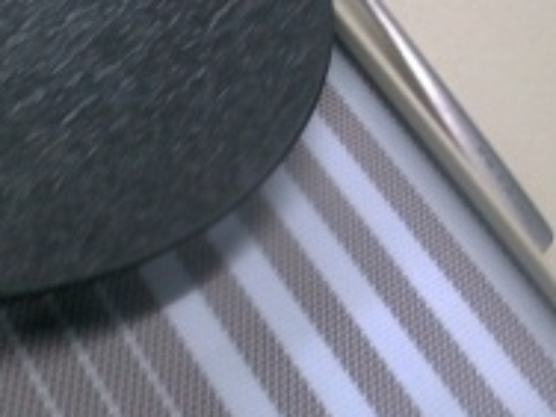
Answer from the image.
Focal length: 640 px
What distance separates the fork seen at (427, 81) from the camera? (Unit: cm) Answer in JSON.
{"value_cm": 22.0}
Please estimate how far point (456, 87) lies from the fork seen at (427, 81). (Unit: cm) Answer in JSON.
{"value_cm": 1.2}
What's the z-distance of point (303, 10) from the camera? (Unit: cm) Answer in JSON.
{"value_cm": 20.7}
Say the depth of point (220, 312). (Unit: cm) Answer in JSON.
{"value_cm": 17.6}
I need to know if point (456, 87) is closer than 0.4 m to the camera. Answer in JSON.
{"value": true}
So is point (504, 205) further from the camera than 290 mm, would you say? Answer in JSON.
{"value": false}
